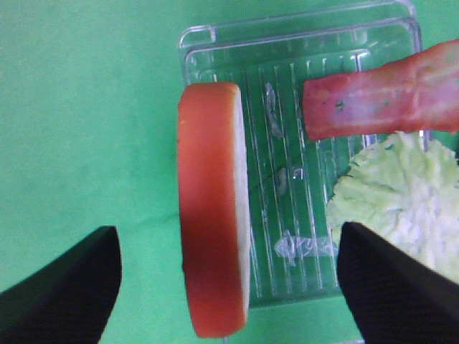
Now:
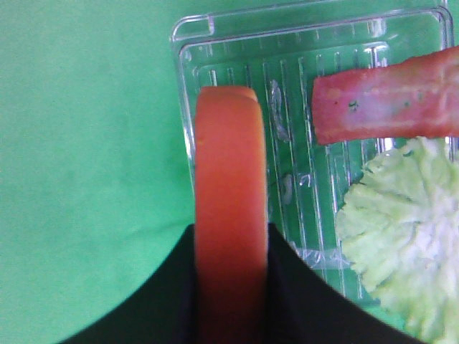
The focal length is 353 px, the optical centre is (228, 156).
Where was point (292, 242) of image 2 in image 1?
[287, 231]
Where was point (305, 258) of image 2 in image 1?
[298, 246]
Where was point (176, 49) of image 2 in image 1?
[182, 55]
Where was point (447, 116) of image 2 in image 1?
[420, 112]
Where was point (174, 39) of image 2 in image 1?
[181, 46]
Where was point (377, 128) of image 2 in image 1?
[362, 125]
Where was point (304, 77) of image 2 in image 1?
[296, 81]
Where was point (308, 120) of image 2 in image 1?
[299, 118]
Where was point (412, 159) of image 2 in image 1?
[392, 152]
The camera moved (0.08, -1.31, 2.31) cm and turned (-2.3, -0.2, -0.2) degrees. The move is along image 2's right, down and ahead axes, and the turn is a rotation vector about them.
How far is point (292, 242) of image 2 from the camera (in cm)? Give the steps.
Match in image 1: (287, 231)
Lens distortion: small
With the camera's turn undone = (287, 231) rotated by (2.3, 0.2, 0.2) degrees = (288, 217)
Shift in y = 217 - 242 = -25 px
Pixels from centre = 217 - 156 = 61 px
Depth = (focal length × move down - pixels from centre × move ahead) / shift = (353 × (-1.31) - 61 × 2.31) / (-25) = (-462.43 - 140.91) / (-25) = -603.34 / (-25) = 24.1 cm
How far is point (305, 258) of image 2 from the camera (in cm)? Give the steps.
Match in image 1: (298, 246)
Lens distortion: small
With the camera's turn undone = (298, 246) rotated by (2.3, 0.2, 0.2) degrees = (298, 231)
Shift in y = 231 - 258 = -27 px
Pixels from centre = 231 - 156 = 75 px
Depth = (focal length × move down - pixels from centre × move ahead) / shift = (353 × (-1.31) - 75 × 2.31) / (-27) = (-462.43 - 173.25) / (-27) = -635.68 / (-27) = 23.5 cm
